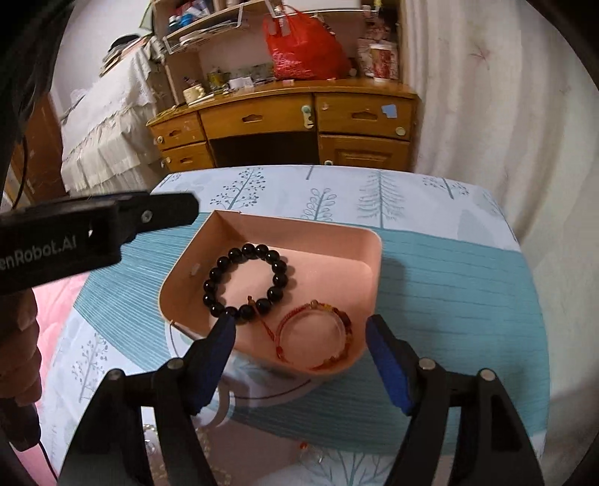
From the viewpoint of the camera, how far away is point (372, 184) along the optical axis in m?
0.308

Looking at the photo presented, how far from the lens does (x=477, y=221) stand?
243 mm

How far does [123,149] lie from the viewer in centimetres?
83.0

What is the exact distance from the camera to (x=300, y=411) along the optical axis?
0.477ft

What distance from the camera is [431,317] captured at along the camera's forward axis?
178mm

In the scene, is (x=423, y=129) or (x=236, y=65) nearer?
(x=423, y=129)

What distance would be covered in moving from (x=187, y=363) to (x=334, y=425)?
0.125 metres

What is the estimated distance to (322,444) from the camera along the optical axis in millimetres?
126

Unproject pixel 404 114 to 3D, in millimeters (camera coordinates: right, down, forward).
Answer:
(340, -468, 589)

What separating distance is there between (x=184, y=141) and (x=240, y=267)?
3.158ft

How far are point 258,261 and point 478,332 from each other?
0.235 metres

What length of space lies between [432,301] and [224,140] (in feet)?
3.431

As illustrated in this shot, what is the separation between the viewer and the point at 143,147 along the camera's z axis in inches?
35.75

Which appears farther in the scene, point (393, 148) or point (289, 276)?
point (393, 148)

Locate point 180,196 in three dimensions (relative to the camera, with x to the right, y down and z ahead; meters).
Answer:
(-0.060, -0.031, 0.101)

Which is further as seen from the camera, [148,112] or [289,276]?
[148,112]

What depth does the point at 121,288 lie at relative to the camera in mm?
243
